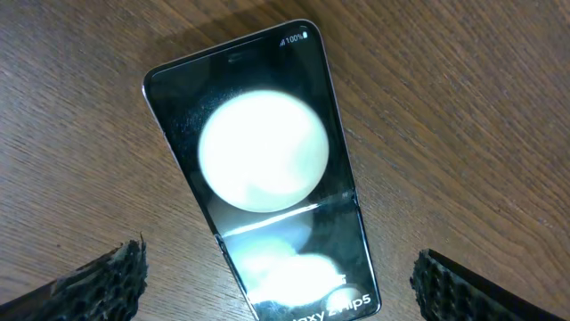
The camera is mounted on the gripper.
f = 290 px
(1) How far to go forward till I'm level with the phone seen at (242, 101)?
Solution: Around 4.6 centimetres to go.
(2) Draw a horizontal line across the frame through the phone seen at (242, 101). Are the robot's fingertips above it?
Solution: No.
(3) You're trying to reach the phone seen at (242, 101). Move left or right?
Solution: Pretty sure it's left.
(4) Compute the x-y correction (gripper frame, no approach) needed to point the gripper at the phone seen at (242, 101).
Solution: Move 1.7 centimetres to the left and 4.2 centimetres up.
